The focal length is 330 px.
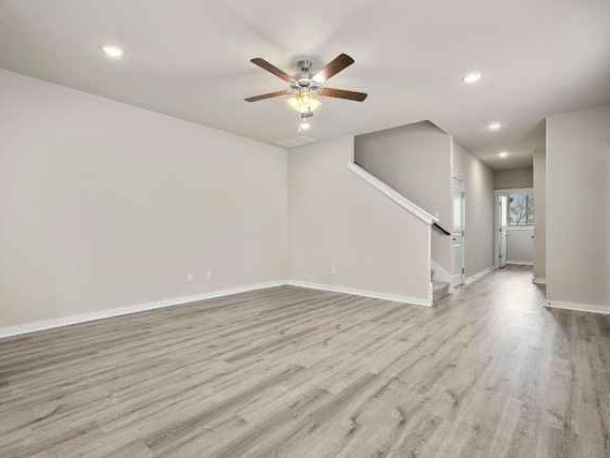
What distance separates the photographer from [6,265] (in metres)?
3.38

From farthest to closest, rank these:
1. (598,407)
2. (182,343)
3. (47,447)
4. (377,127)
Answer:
(377,127)
(182,343)
(598,407)
(47,447)

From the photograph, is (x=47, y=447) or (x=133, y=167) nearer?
(x=47, y=447)

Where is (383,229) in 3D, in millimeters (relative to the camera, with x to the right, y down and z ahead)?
(1240, 1, 5228)

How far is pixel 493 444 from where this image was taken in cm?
171

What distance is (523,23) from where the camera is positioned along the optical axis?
2530 millimetres

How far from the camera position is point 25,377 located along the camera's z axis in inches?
97.8

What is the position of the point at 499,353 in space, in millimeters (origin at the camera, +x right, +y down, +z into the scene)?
(1725, 1105, 2937)

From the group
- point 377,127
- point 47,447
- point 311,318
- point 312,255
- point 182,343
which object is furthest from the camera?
point 312,255

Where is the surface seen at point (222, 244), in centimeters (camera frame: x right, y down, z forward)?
(-134, 25, 539)

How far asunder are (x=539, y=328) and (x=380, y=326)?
174cm

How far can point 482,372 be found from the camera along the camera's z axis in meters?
2.55

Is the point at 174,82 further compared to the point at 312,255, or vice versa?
the point at 312,255

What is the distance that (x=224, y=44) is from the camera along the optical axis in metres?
2.86

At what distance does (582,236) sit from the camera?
14.3ft

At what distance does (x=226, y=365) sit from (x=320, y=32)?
9.19ft

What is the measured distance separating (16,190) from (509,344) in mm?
5185

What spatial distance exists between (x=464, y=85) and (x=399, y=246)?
2351 mm

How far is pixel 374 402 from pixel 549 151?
4.42 m

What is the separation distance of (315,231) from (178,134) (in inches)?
110

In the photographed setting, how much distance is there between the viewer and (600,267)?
427 cm

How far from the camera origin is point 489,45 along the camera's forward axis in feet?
9.26

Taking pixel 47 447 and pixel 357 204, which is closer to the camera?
pixel 47 447
